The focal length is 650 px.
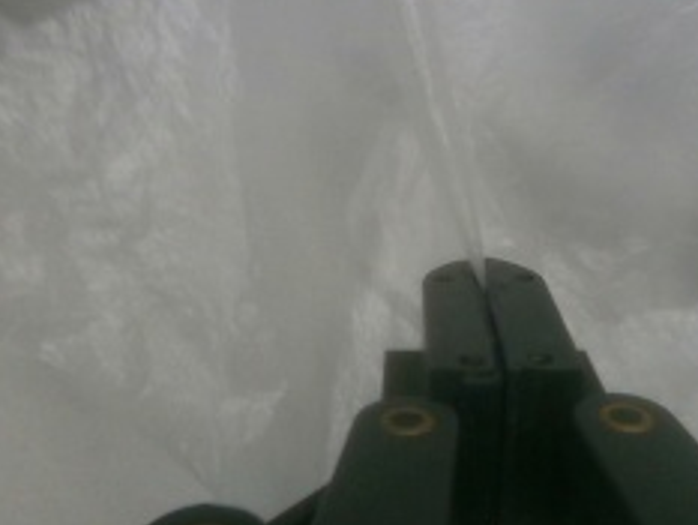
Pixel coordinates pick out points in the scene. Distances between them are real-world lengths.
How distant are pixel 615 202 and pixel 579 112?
0.079ft

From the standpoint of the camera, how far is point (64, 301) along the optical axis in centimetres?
11.6

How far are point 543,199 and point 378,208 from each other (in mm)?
30

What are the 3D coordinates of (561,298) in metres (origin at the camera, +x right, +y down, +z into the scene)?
(0.036, 0.006, 0.107)

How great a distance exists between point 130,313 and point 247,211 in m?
0.027

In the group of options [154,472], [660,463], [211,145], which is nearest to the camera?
[660,463]

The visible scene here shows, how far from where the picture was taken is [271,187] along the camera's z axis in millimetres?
126

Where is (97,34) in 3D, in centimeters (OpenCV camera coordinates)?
(-5.6, -5.1, 15.4)

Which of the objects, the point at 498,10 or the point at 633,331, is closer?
the point at 633,331

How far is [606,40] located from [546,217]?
0.057 meters

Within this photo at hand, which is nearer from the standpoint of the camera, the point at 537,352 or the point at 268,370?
the point at 537,352

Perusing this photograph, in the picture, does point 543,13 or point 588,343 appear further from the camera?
point 543,13

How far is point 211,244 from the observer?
0.393 ft

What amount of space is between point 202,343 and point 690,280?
0.081 meters

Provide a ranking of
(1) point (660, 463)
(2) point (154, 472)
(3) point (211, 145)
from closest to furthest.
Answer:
(1) point (660, 463), (2) point (154, 472), (3) point (211, 145)

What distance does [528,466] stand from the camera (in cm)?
7.6

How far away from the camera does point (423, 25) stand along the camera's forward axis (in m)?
0.144

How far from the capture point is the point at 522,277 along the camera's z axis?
0.336 feet

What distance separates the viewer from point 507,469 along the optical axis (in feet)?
0.252

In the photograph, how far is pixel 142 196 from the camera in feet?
0.418

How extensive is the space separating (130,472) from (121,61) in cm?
9.1

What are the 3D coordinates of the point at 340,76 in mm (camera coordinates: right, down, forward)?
(-1, -39, 139)

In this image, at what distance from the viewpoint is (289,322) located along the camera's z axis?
10.9 cm
